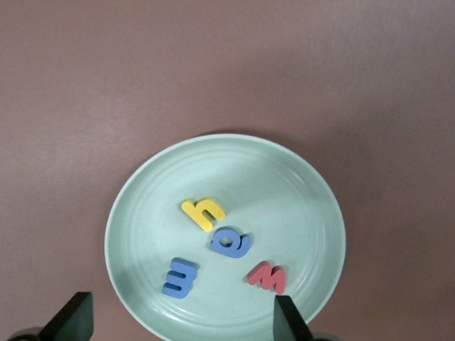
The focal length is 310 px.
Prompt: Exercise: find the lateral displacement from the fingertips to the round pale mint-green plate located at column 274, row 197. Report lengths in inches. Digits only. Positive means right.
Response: 2.8

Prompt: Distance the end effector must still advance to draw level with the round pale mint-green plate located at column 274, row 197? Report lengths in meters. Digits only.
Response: 0.103

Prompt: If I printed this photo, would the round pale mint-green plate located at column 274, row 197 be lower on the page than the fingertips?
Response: no

